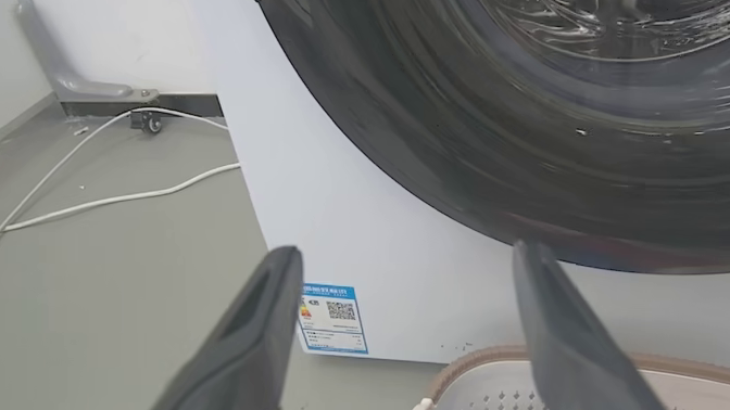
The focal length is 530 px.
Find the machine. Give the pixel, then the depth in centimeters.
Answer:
(414, 280), 47.9 centimeters

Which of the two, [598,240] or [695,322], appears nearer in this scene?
[598,240]

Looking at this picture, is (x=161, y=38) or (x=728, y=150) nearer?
(x=728, y=150)

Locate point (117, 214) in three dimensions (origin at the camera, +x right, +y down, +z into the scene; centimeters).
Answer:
(-40.4, 1.6, 92.8)

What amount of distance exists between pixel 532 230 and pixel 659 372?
16.3 centimetres

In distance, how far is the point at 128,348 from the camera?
69.0 cm

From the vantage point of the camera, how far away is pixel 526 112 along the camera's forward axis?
0.338 metres

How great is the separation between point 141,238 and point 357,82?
646 mm

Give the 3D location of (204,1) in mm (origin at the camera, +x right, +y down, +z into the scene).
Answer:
(-101, -130, 356)

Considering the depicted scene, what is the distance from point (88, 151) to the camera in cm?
111.1

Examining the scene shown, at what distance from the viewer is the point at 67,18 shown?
1087mm

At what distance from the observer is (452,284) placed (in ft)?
1.543

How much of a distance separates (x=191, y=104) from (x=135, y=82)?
11.8 centimetres

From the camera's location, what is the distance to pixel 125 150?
1.091 meters

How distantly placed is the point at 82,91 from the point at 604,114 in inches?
42.81

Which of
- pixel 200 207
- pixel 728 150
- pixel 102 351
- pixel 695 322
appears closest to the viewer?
pixel 728 150

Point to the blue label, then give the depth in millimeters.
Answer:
(332,320), 543 millimeters

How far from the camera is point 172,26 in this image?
3.430ft

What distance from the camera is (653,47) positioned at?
1.163ft
